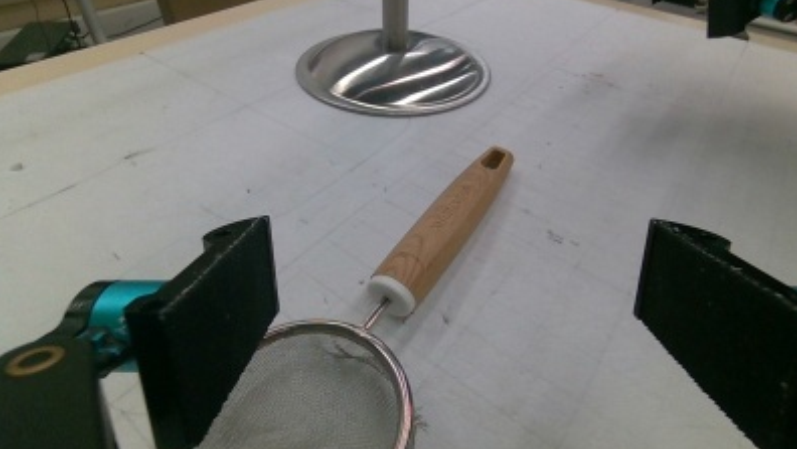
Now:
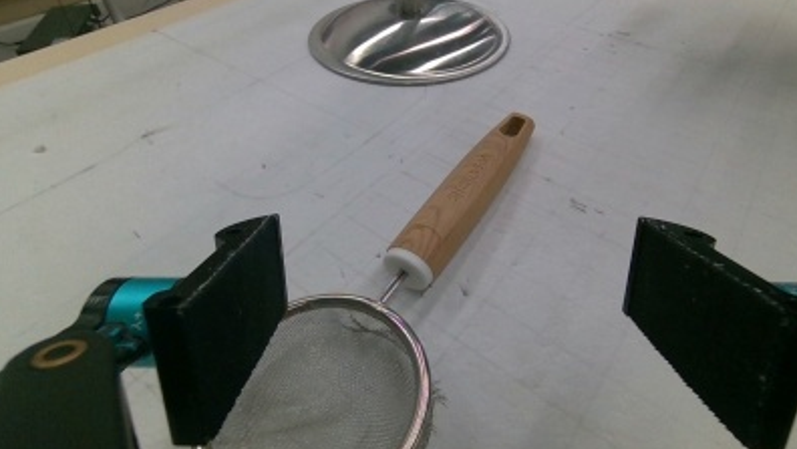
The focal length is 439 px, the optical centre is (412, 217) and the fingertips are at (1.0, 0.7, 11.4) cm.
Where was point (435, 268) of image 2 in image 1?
[417, 296]
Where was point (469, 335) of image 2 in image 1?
[450, 362]
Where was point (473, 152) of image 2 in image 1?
[456, 183]
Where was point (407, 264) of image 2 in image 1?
[391, 291]
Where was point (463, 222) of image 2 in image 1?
[446, 251]
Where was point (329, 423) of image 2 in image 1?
out of view
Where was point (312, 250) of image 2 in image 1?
[296, 276]
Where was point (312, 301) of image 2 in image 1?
[294, 327]
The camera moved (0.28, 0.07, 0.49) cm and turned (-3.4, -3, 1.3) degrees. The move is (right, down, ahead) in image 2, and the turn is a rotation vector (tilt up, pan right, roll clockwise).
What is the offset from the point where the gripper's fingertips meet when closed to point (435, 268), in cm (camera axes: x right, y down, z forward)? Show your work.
Match in image 1: (417, 296)
Lens distortion: small
Without the rotation = (417, 296) rotated by (3.4, 3, -1.3) degrees = (441, 269)
Disparity in x = 441 - 435 = 6 px, too small to triangulate
Depth ≈ 16.2 cm
Right of the camera = (x - centre x) · depth / focal length = (435 - 412) · 16.2 / 439 = 0.8 cm
Down from the camera = (y - centre y) · depth / focal length = (268 - 217) · 16.2 / 439 = 1.9 cm
From the fingertips = (right, down, depth) - fingertips = (0.8, 1.9, 16.2) - (1.0, 0.7, 11.4) = (-0.2, 1.2, 4.8) cm
Between the fingers? no
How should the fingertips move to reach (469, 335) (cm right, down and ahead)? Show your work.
Match in image 1: (450, 362)
Lens distortion: small
Without the rotation = (450, 362) rotated by (3.4, 3, -1.3) degrees = (475, 333)
Disparity in x = 475 - 469 = 6 px, too small to triangulate
Depth ≈ 16.0 cm
Right of the camera = (x - centre x) · depth / focal length = (469 - 412) · 16.0 / 439 = 2.1 cm
Down from the camera = (y - centre y) · depth / focal length = (335 - 217) · 16.0 / 439 = 4.3 cm
From the fingertips = (right, down, depth) - fingertips = (2.1, 4.3, 16.0) - (1.0, 0.7, 11.4) = (1.1, 3.6, 4.6) cm
Between the fingers? no
